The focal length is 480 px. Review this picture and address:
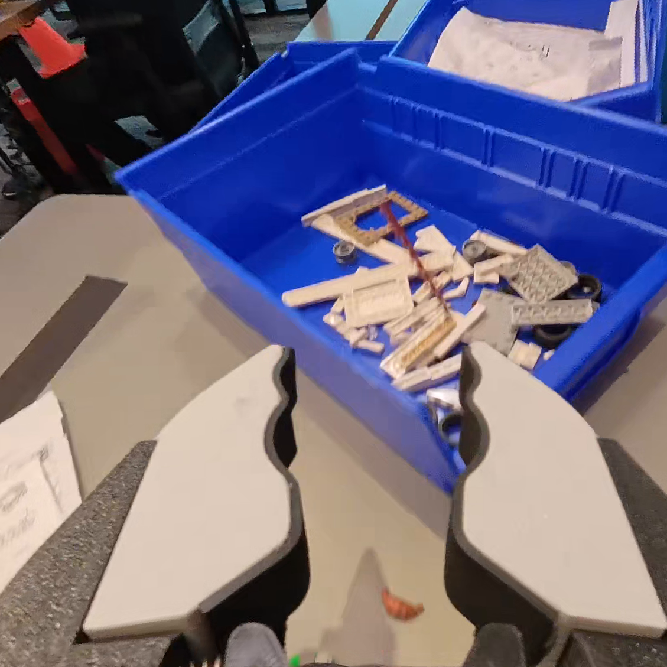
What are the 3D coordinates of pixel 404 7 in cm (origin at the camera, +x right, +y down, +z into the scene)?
(16.0, -66.3, 106.0)

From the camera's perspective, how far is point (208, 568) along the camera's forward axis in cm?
6.7

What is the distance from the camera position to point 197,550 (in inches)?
2.75

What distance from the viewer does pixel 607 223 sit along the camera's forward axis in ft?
0.949

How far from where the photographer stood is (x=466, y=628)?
19.8 centimetres

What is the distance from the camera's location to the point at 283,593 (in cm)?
7.0

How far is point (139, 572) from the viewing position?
6.7 centimetres

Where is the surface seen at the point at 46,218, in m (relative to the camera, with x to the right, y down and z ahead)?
(-0.292, -0.112, 0.545)

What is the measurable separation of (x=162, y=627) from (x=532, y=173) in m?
0.336

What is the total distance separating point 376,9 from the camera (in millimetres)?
1094

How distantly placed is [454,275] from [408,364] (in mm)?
90

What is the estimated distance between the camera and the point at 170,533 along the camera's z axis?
7.3 cm

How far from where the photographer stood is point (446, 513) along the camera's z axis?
0.776ft

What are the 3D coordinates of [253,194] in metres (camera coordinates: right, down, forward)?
(-0.059, -0.106, 0.400)

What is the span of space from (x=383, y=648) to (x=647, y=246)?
0.877 feet
